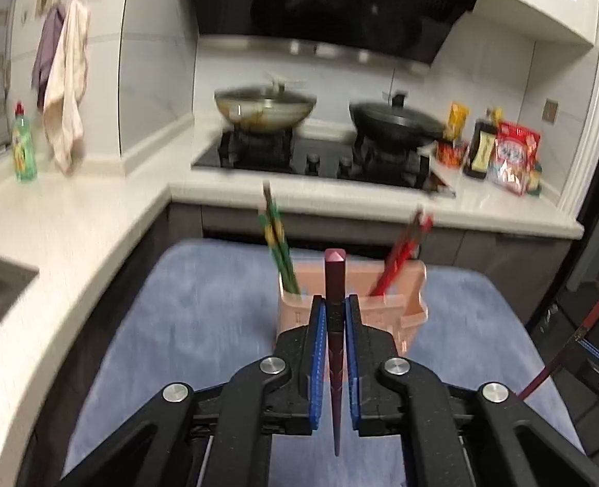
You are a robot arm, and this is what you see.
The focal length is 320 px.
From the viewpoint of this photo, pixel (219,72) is 1088 mm away.
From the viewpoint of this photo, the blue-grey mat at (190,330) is 438 mm away.
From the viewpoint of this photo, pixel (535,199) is 945 mm away.
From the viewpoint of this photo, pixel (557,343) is 1055 mm away.
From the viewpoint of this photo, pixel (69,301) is 364 mm away.
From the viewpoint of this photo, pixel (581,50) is 661 mm away.
